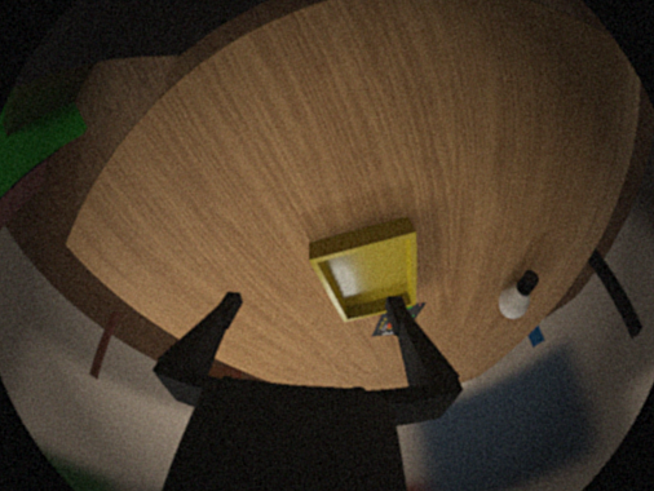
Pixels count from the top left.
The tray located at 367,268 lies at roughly nineteen centimetres from the camera.
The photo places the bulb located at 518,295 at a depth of twenty centimetres.
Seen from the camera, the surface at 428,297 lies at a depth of twenty-three centimetres.
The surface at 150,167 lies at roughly eleven centimetres from the camera.
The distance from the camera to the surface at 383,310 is twenty-one centimetres.
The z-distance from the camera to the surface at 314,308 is twenty-three centimetres.
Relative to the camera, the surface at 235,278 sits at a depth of nineteen centimetres.
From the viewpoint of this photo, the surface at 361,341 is thirty-one centimetres away.
